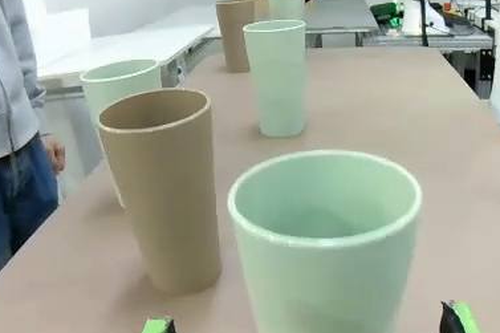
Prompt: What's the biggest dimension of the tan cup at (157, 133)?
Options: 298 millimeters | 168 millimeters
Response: 168 millimeters

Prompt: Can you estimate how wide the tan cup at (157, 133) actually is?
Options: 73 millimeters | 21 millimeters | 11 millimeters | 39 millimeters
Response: 73 millimeters

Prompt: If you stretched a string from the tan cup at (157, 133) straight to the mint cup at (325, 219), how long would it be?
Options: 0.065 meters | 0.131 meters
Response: 0.131 meters

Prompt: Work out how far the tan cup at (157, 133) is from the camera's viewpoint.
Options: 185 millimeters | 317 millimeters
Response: 317 millimeters

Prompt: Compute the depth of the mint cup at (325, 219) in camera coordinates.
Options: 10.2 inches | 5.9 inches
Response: 10.2 inches

